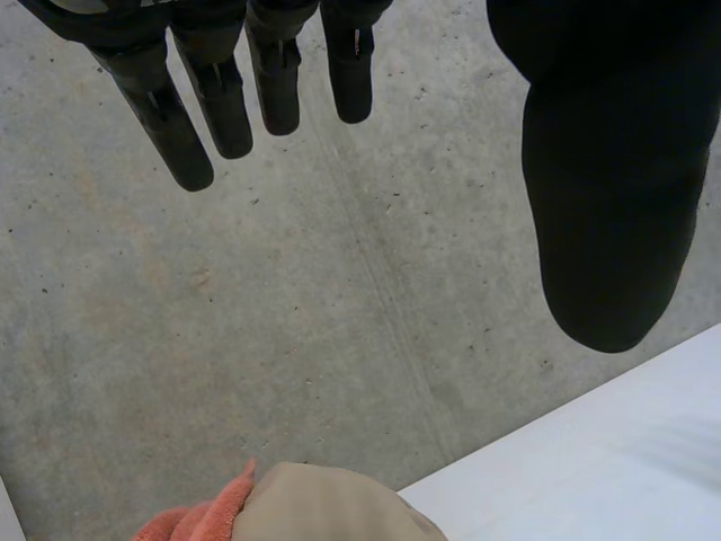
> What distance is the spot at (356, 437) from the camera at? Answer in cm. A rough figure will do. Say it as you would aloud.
sixty-seven centimetres
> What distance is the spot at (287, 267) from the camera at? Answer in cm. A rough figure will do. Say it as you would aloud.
sixty-seven centimetres
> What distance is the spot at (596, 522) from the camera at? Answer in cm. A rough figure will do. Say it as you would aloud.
forty-four centimetres
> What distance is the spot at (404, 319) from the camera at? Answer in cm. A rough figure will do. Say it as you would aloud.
seventy centimetres
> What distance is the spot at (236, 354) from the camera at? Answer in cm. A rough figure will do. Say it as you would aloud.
sixty-four centimetres
